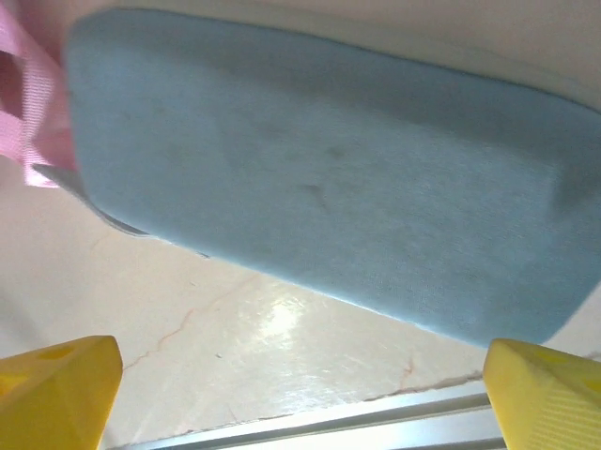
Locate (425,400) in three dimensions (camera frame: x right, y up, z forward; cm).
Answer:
(6.3, -8.7, 17.8)

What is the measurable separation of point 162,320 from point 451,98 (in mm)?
190

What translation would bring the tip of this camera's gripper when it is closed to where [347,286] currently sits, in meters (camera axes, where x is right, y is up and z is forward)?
(0.014, 0.015, 0.020)

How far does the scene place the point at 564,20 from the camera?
0.102m

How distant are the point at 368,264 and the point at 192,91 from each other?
7.0cm

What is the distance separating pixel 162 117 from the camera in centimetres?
10.8

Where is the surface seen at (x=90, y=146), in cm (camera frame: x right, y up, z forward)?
(-6.9, 2.6, 12.2)

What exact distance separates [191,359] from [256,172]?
15.8cm

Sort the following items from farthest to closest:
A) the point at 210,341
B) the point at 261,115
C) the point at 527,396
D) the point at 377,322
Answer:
1. the point at 210,341
2. the point at 377,322
3. the point at 261,115
4. the point at 527,396

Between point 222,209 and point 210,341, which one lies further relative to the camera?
point 210,341

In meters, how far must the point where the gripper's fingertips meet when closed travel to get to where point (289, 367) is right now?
0.112

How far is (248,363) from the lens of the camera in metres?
0.206

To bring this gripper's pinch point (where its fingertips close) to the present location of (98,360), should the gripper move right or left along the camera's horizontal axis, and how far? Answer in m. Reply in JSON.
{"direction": "left", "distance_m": 0.048}

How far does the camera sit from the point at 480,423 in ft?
0.569

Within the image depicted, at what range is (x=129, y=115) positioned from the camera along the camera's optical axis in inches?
4.39

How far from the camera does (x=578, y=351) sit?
0.143m

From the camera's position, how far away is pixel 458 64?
0.373ft

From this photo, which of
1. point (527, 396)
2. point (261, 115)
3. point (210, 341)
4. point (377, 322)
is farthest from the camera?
point (210, 341)

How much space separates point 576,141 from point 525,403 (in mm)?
59

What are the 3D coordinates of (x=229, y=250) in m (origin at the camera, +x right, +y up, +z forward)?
(-0.023, -0.009, 0.122)

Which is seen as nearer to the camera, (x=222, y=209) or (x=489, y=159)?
(x=489, y=159)

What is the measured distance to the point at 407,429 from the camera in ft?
0.624

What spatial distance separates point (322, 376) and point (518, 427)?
0.122m

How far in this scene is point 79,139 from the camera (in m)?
0.123

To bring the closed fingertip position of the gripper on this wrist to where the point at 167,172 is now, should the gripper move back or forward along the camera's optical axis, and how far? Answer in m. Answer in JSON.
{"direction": "forward", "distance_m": 0.023}
